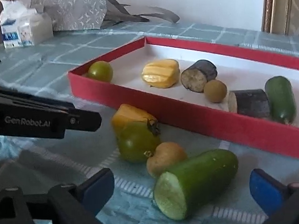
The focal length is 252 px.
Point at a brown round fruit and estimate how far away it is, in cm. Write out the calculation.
Location: (215, 90)
Edge pixels: (209, 101), (221, 81)
Size in pixels = sqrt((221 - 209)^2 + (101 - 81)^2) = 23 px
True size ≈ 2.7 cm
Depth = focal length * true size / size in pixels = 252 * 2.7 / 23 = 29.6 cm
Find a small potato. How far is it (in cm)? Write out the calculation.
Location: (165, 157)
Edge pixels: (147, 168), (180, 146)
Size in pixels = sqrt((180 - 147)^2 + (168 - 146)^2) = 40 px
True size ≈ 3.0 cm
Depth = focal length * true size / size in pixels = 252 * 3.0 / 40 = 18.9 cm
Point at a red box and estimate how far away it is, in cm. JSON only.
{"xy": [190, 113], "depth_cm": 23.3}
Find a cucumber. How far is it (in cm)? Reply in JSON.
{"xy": [281, 98], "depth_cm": 24.6}
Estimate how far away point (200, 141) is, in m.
0.233
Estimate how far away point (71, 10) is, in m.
0.621
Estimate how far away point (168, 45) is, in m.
0.422
